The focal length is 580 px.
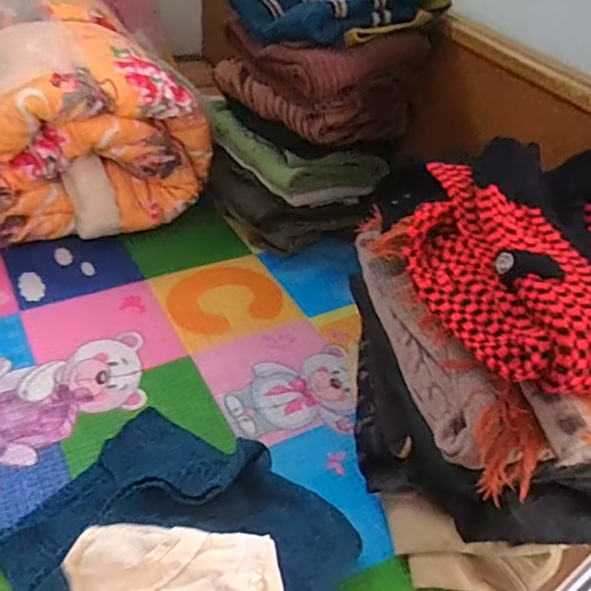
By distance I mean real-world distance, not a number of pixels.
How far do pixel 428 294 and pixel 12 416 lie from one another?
0.54 meters

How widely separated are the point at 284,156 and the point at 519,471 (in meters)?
0.65

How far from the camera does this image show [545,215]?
61.5 cm

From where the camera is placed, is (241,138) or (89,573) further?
(241,138)

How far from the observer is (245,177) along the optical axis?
3.531 feet

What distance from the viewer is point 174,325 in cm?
88.1

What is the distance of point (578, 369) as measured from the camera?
0.46 meters

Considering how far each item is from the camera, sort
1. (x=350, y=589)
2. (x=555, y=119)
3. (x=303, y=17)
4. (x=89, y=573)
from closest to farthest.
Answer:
(x=89, y=573)
(x=350, y=589)
(x=555, y=119)
(x=303, y=17)

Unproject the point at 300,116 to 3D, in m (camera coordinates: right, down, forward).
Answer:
(0.006, -0.274, 0.897)

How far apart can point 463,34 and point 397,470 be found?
2.071ft

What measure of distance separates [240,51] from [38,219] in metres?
0.46

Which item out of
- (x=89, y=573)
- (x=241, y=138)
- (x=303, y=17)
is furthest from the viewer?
(x=241, y=138)

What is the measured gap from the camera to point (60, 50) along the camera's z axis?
94.2 centimetres

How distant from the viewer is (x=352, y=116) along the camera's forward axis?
885 millimetres

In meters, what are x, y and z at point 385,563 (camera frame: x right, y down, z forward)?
(0.095, 0.286, 0.605)

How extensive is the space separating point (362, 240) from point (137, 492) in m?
0.40

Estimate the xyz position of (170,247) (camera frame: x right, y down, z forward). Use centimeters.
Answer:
(-23.2, -8.9, 105.7)

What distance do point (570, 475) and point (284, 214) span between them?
64.0 centimetres

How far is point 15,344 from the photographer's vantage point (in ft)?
2.68

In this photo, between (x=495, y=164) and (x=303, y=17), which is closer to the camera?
(x=495, y=164)

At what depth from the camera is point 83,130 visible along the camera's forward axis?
951mm

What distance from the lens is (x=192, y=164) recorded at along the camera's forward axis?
1.06 metres

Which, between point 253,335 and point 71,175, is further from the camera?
point 71,175
